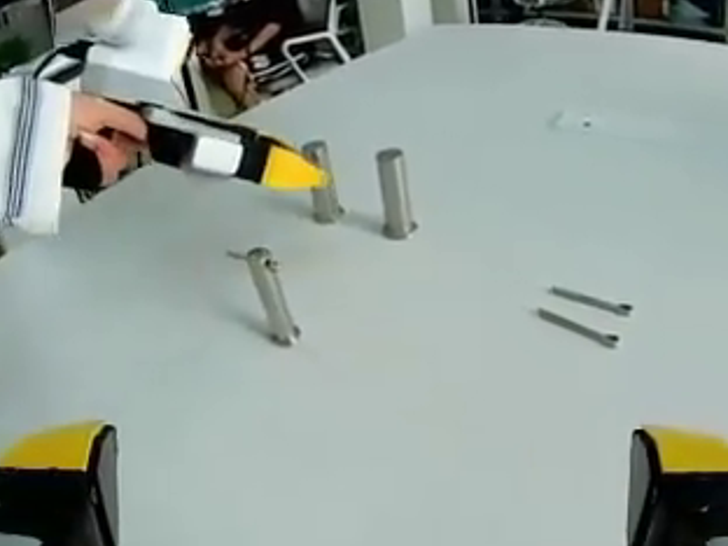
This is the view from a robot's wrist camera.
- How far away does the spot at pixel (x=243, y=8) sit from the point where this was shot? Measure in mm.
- About 2014 millimetres from the camera.
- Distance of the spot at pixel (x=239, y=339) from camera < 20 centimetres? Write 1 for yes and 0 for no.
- 0
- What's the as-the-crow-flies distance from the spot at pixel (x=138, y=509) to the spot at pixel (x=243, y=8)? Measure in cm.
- It's about 229.9 centimetres.
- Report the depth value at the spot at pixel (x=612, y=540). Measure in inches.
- Maybe 6.4 inches.
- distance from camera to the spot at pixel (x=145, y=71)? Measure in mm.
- Approximately 269 millimetres.
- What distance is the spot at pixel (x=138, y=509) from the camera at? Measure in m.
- I'd estimate 0.205 metres.
